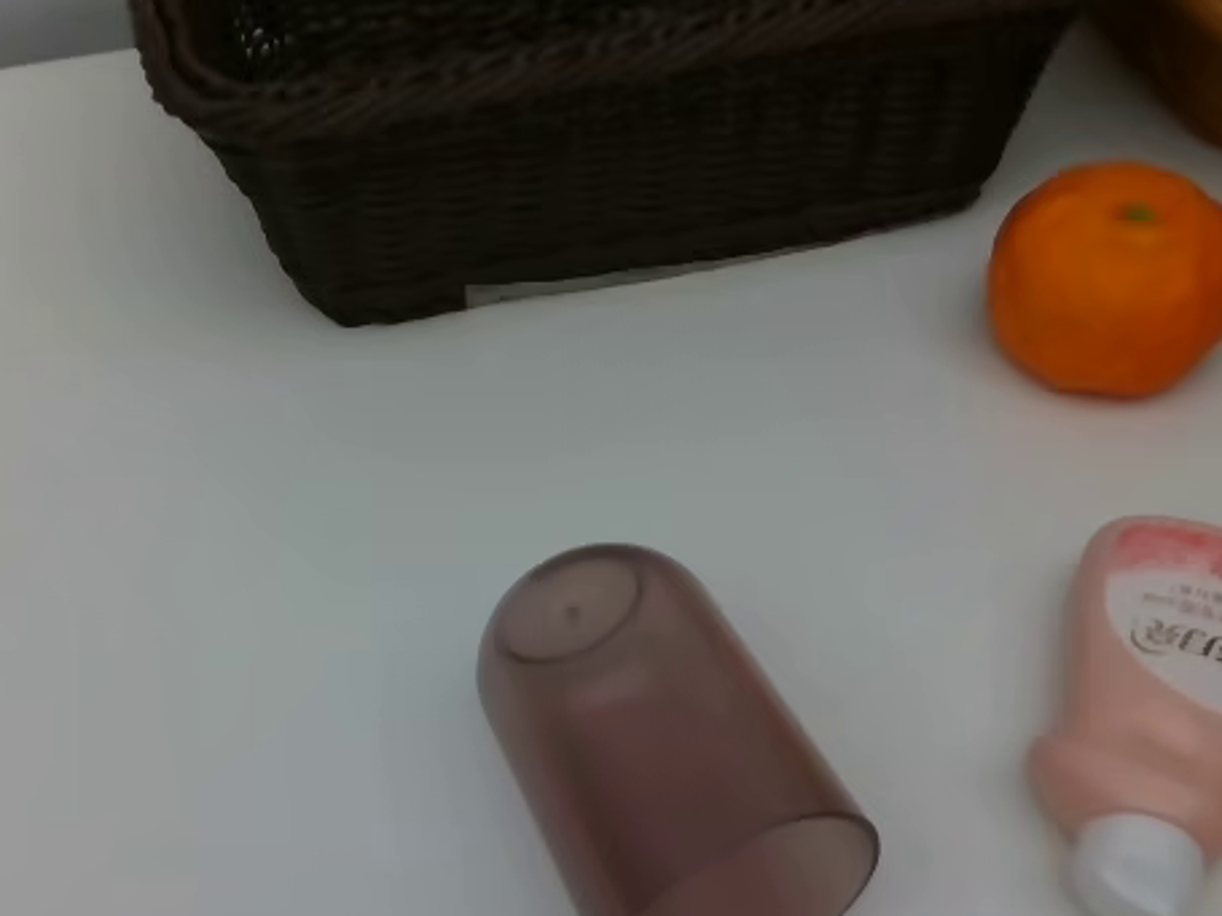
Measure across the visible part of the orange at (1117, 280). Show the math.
Physical size ≈ 6.4 cm
Endpoints: (1117, 165), (1117, 396)
Size in the image = 396 − 165 = 231 px
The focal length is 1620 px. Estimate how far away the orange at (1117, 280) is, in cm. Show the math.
Distance from the camera = focal length × physical size / size in the image = 1620 × 6.4 / 231 = 44.9 cm
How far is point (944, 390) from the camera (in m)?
0.479
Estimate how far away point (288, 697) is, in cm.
41.4
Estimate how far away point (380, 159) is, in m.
0.443
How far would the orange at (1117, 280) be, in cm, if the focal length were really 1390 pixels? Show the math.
Distance from the camera = focal length × physical size / size in the image = 1390 × 6.4 / 231 = 38.5 cm
